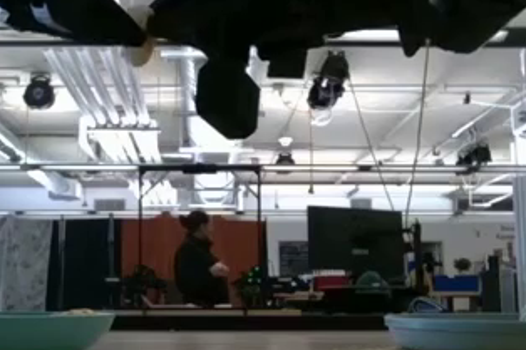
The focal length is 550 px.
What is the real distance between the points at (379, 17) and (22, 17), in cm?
26.0
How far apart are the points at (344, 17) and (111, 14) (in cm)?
16.1
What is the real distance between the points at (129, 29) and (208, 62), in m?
0.076
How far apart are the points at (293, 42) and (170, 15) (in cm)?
9.5
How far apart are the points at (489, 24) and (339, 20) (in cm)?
9.4
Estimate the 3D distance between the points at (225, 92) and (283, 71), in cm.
10.1
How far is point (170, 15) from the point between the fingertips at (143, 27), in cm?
4.3
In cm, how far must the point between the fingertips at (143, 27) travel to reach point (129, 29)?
4.3
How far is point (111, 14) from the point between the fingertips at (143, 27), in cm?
6.0
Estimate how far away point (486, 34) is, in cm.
36.1
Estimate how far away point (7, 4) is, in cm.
35.0
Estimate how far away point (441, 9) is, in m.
0.358
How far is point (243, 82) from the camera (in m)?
0.381
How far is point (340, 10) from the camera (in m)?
0.353
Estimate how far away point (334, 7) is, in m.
0.353
